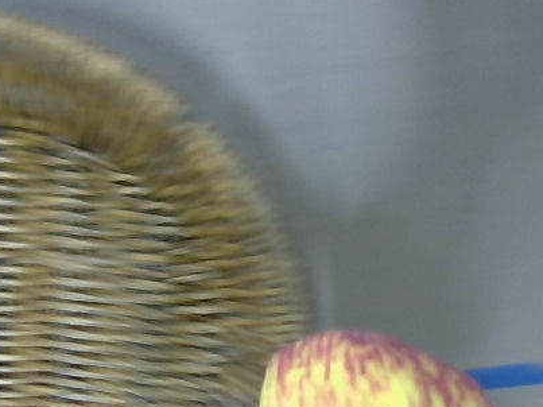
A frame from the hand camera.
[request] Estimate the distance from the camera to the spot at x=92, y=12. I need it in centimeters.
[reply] About 24.8 centimeters.
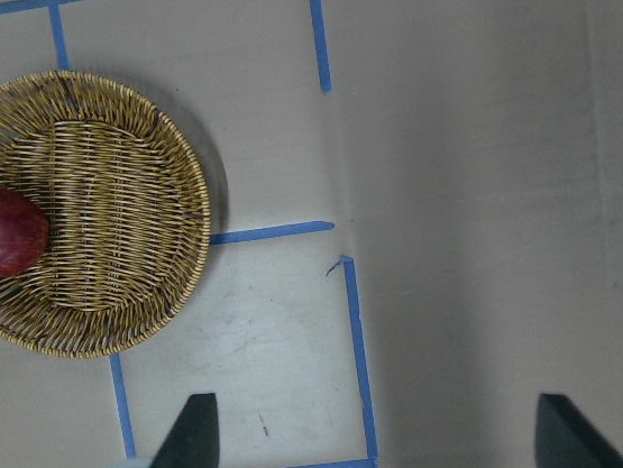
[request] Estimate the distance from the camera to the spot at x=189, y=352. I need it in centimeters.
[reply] About 49.9 centimeters.
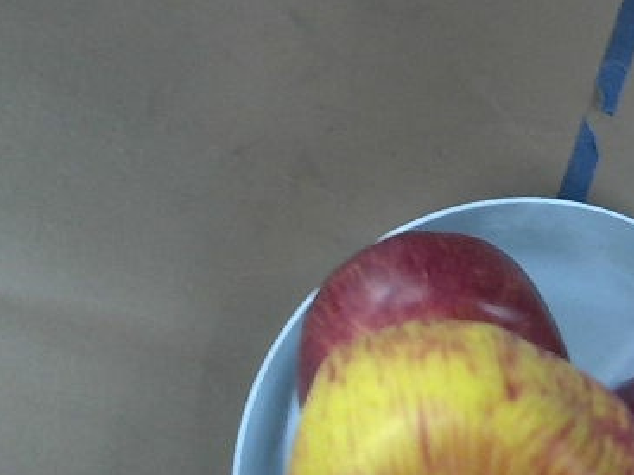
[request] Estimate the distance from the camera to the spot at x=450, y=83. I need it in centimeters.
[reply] About 26.4 centimeters.
